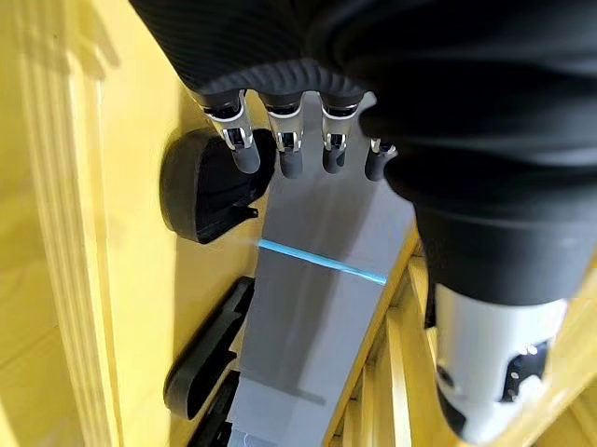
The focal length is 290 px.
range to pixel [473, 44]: 1.7 in
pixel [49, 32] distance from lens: 6.3 in
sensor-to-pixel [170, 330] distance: 15.9 in
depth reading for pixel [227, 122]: 5.6 in
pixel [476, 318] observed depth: 2.4 in
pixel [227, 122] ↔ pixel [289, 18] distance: 3.3 in
